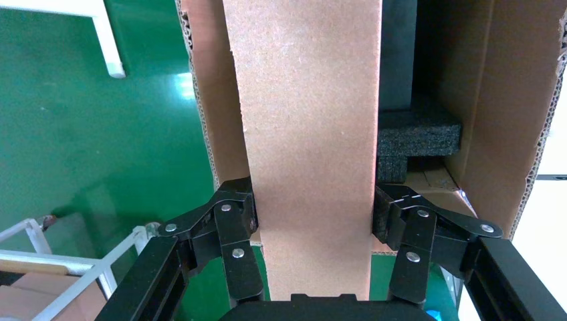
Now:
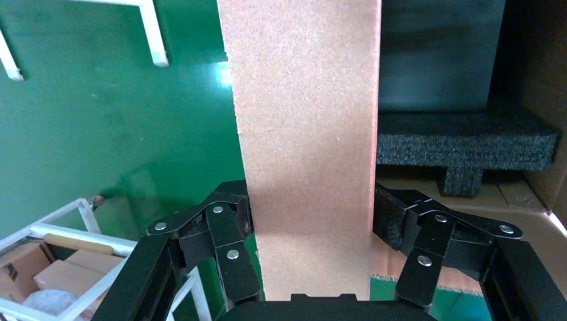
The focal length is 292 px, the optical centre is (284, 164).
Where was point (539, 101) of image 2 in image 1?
[448, 100]
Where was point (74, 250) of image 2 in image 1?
[21, 274]
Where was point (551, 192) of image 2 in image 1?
[459, 173]
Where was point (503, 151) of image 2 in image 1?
[420, 140]
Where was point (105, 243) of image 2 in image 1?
[59, 263]
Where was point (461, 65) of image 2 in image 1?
[387, 70]
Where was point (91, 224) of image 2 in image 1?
[40, 245]
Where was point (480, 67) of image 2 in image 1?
[402, 71]
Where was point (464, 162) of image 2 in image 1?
[391, 152]
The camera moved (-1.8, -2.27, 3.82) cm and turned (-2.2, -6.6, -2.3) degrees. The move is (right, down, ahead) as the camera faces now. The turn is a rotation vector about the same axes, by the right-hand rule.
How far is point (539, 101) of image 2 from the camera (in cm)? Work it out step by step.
In image 1: (448, 100)
Lens distortion: small
Without the rotation = (448, 100) rotated by (2.2, 6.6, 2.3) degrees = (500, 91)
Parallax in x = 500 - 539 = -39 px
Pixels from centre = 500 - 284 = 216 px
Depth = (focal length * move right - pixels from centre * move ahead) / parallax = (292 * (-1.8) - 216 * 3.82) / (-39) = (-525.6 - 825.12) / (-39) = -1350.72 / (-39) = 34.6 cm
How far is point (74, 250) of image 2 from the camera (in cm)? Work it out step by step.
In image 1: (21, 274)
Lens distortion: small
Without the rotation = (21, 274) rotated by (2.2, 6.6, 2.3) degrees = (76, 243)
Parallax in y = 243 - 250 = -7 px, too small to triangulate
Estimated depth ~ 147.4 cm
